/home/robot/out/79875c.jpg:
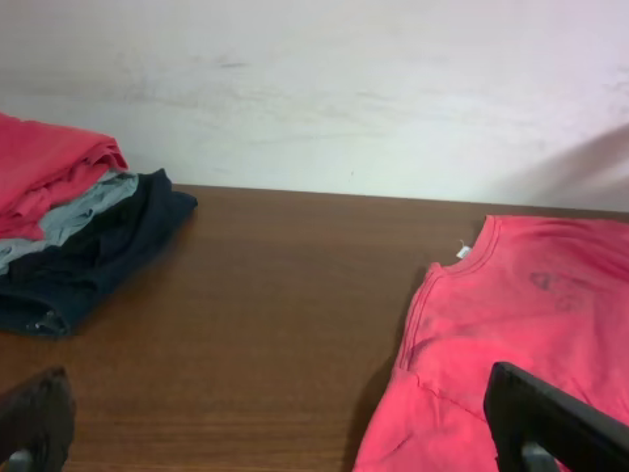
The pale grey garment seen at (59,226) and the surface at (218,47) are 30 cm apart.
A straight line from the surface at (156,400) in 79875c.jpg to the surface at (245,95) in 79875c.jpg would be 41 cm long.
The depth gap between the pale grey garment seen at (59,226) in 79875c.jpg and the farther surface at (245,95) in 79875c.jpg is 18 cm.
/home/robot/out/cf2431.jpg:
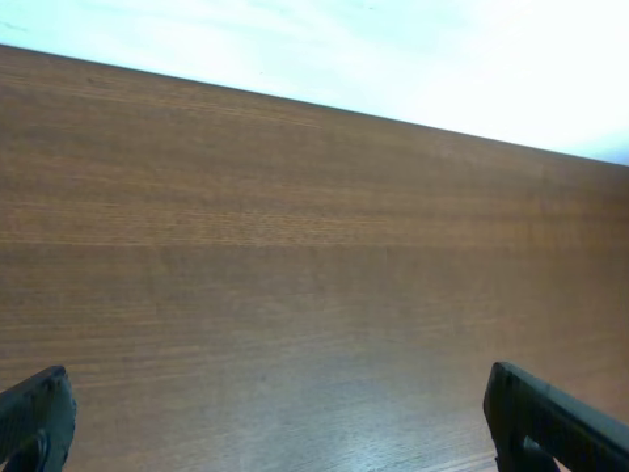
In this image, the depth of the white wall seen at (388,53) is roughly 36 cm.
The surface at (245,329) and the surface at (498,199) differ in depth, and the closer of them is the surface at (245,329).
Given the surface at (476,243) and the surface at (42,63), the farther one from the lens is the surface at (476,243).
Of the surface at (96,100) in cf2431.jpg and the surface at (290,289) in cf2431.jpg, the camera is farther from the surface at (290,289) in cf2431.jpg.
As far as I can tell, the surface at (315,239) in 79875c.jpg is 51 cm from the camera.
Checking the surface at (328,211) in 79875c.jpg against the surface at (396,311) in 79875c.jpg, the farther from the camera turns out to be the surface at (328,211) in 79875c.jpg.
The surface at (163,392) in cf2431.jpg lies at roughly 32 cm from the camera.
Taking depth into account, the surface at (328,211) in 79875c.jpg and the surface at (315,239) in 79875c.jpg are 8 cm apart.
